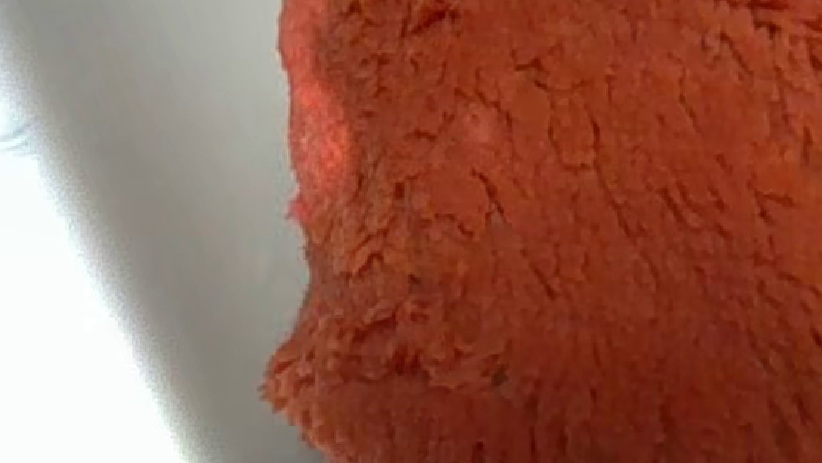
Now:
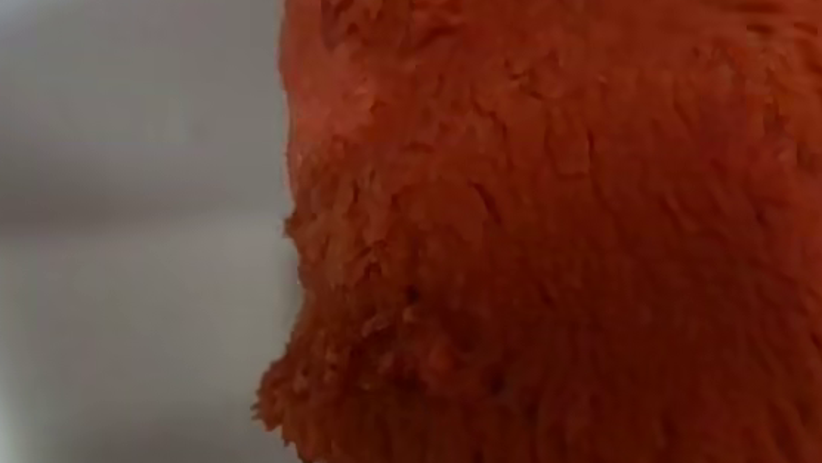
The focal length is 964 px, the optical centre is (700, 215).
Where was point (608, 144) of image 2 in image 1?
moved
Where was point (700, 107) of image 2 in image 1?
moved
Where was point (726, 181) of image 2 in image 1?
moved
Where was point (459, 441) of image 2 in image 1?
on the gripper
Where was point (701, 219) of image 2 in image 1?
moved
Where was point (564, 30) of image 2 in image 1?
moved
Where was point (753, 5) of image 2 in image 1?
moved
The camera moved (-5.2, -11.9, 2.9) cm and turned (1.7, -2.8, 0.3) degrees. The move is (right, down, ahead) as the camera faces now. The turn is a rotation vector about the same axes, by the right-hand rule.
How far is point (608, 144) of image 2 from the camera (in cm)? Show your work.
Match in image 1: it moved, so can't triangulate
Depth ≈ 7.0 cm
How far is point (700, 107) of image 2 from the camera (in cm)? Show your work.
Match in image 1: it moved, so can't triangulate
Depth ≈ 7.2 cm
